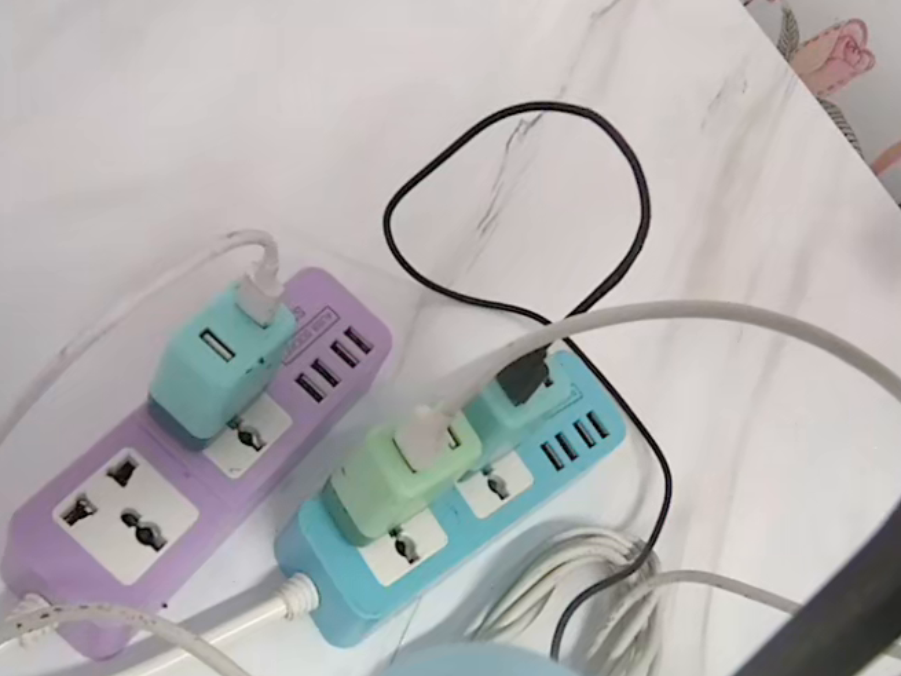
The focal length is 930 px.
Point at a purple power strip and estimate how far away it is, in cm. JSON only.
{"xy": [143, 507], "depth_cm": 30.4}
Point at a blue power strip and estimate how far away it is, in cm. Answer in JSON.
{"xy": [363, 576], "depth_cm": 32.8}
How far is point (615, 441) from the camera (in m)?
0.412
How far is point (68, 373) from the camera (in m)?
0.347
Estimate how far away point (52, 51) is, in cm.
41.3
